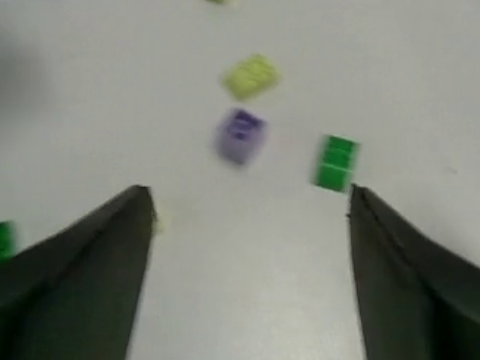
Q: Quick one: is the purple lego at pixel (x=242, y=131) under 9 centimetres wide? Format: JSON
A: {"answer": true}
